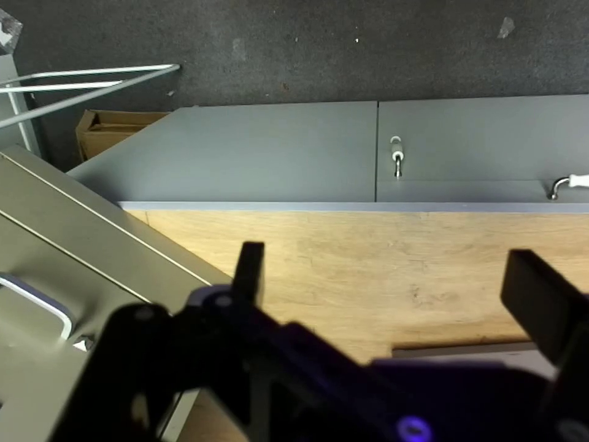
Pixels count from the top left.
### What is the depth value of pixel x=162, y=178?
About 1.058 meters

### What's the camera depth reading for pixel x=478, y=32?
About 1.587 meters

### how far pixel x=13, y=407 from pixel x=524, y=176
About 0.955 meters

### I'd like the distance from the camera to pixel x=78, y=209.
About 0.798 meters

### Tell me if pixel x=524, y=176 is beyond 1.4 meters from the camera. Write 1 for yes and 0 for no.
0

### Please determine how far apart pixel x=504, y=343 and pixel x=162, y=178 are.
About 0.834 meters

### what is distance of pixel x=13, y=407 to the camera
About 0.418 meters

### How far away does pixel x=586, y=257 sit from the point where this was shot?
About 0.825 meters

